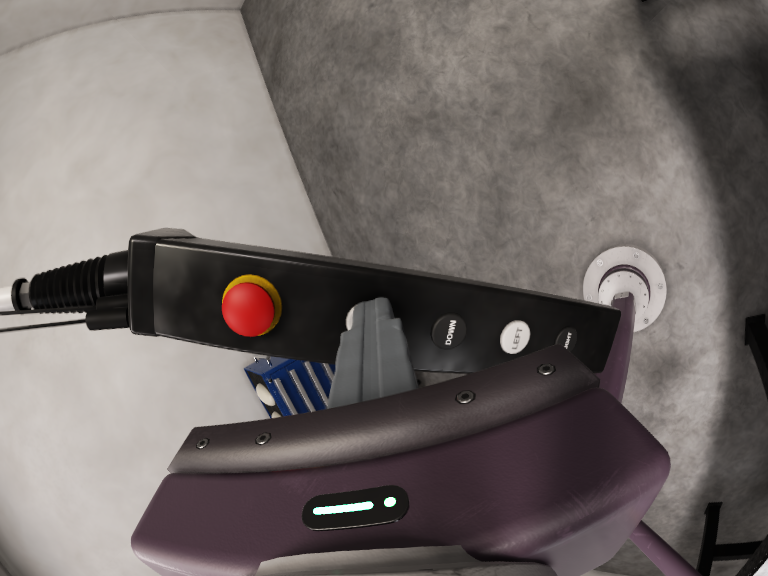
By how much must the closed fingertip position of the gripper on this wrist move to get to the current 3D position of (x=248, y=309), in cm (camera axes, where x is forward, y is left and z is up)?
(-2.4, 7.1, 0.6)

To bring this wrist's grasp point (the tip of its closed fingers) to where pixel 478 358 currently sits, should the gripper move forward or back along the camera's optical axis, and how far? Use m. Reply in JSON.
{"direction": "forward", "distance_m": 0.024}

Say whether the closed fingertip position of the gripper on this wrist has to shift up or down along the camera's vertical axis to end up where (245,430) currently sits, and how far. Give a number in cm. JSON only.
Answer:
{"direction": "down", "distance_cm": 2.0}

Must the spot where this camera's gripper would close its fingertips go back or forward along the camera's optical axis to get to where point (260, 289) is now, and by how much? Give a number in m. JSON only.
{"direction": "back", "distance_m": 0.022}

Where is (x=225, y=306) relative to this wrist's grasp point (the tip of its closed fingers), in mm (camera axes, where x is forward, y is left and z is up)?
(-25, 86, 8)

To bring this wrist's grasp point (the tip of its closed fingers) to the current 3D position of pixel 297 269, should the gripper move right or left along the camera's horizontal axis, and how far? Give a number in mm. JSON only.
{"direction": "left", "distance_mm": 46}

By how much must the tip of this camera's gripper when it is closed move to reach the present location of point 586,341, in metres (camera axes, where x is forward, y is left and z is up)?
(0.043, -0.183, -0.029)

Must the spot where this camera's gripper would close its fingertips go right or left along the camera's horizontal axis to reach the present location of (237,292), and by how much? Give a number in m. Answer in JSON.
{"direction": "left", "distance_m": 0.077}

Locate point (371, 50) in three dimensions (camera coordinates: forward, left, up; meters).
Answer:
(1.348, 0.069, 1.315)

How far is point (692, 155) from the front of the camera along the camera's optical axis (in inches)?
23.38

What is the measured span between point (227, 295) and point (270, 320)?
29 millimetres

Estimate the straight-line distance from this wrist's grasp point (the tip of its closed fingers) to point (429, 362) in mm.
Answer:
51

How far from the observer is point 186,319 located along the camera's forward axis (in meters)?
0.168

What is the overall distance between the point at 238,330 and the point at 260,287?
0.096 feet

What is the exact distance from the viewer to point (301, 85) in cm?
185.0

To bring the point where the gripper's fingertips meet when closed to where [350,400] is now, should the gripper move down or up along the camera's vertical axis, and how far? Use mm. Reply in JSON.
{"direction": "down", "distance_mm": 17}

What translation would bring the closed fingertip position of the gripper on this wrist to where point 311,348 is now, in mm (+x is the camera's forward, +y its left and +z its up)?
(1, 40, -20)

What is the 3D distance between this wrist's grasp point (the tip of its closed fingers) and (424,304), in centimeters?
3.2

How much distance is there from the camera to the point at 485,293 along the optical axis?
199 millimetres

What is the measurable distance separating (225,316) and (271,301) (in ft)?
0.098
